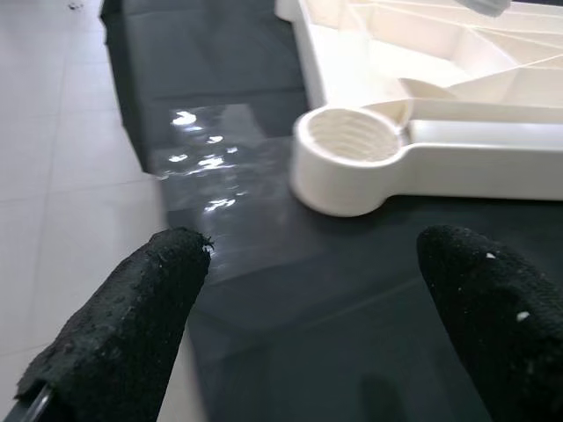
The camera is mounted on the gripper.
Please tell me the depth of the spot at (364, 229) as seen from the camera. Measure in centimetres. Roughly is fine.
The camera is 20 centimetres from the spot at (364, 229).
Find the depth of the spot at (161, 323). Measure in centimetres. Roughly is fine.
The camera is 7 centimetres from the spot at (161, 323).
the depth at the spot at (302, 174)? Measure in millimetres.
It's 199 millimetres away.
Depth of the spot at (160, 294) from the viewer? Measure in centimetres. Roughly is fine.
Somewhere near 7 centimetres.
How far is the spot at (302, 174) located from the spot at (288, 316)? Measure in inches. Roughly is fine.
I'd say 3 inches.
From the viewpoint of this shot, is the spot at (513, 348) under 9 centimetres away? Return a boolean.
True
